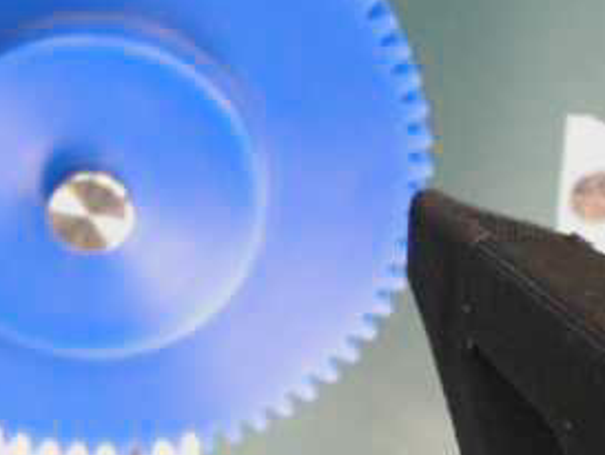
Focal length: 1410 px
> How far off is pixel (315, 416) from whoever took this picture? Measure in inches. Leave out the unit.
12.4
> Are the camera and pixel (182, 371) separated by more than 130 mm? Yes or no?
Yes.
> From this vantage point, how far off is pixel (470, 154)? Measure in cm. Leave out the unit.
29.2
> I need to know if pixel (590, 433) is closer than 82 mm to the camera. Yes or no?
No.
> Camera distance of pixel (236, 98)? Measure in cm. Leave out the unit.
20.1
